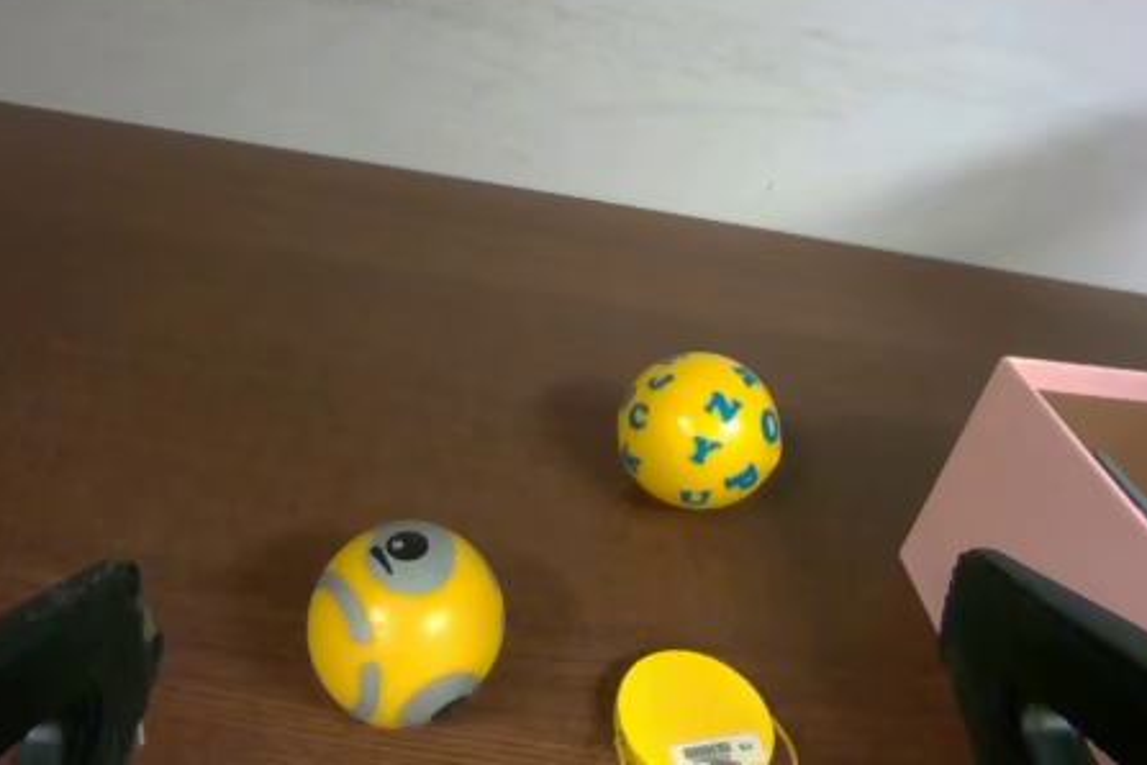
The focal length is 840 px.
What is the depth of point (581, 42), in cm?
56.9
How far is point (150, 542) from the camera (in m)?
0.297
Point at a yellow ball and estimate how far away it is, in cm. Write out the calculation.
Pixel: (699, 422)
Edge pixels: (619, 439), (780, 422)
Size in the image = sqrt((780 - 619)^2 + (439 - 422)^2) = 162 px
Real size: about 6.4 cm
Depth = focal length * real size / size in the image = 840 * 6.4 / 162 = 33.2 cm
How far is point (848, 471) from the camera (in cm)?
39.5
